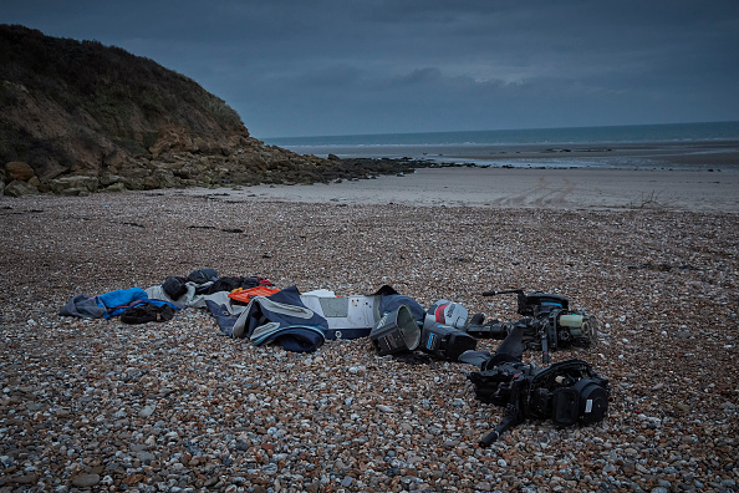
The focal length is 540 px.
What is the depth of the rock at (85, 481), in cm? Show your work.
Endpoints: (71, 481), (99, 480)
True size ≈ 20.8 cm
Size in pixels = √((99 - 71)² + (481 - 480)²) = 28 px
Distance = focal length · true size / size in pixels = 540 · 20.8 / 28 = 401.1 cm
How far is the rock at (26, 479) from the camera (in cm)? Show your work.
Endpoints: (13, 482), (37, 476)
True size ≈ 18.0 cm
Size in pixels = √((37 - 13)² + (482 - 476)²) = 25 px
Distance = focal length · true size / size in pixels = 540 · 18.0 / 25 = 388.8 cm
